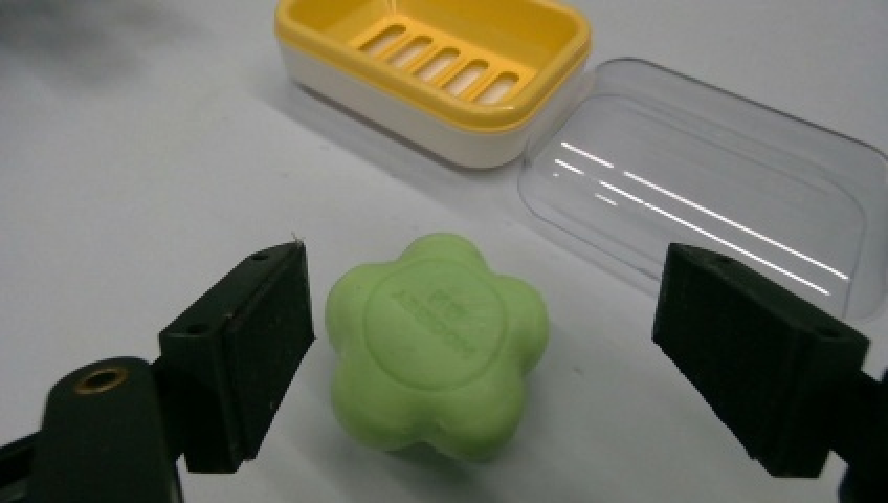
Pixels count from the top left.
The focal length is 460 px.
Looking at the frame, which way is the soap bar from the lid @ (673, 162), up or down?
Down
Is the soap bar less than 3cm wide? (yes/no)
No
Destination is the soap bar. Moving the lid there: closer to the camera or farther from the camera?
Closer
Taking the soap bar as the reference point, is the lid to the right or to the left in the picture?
Right
